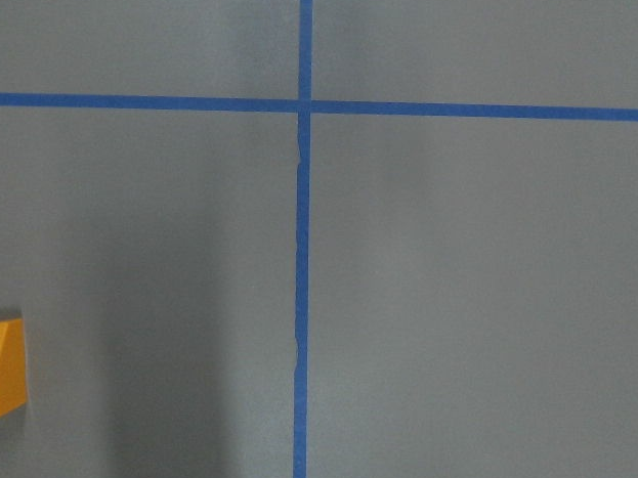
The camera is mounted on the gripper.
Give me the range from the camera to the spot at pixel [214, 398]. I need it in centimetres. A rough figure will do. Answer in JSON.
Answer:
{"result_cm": 36}
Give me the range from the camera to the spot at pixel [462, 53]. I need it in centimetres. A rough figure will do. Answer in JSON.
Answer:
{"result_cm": 38}
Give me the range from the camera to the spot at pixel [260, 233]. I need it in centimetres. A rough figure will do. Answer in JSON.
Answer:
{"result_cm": 37}
